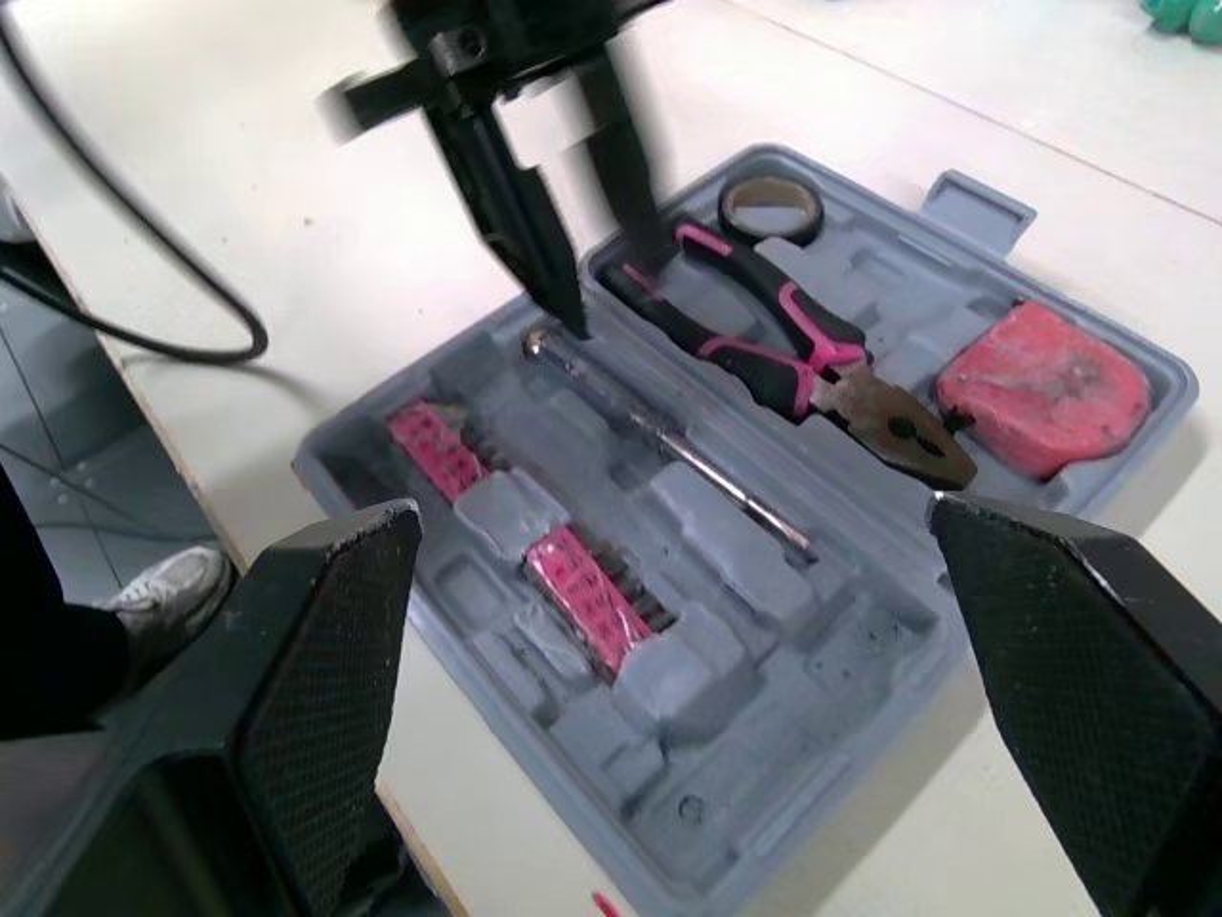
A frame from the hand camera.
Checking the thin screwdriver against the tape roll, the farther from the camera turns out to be the tape roll.
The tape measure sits 24.6 centimetres from the camera.
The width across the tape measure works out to 5.9 centimetres.
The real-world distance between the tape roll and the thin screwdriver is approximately 14.6 centimetres.
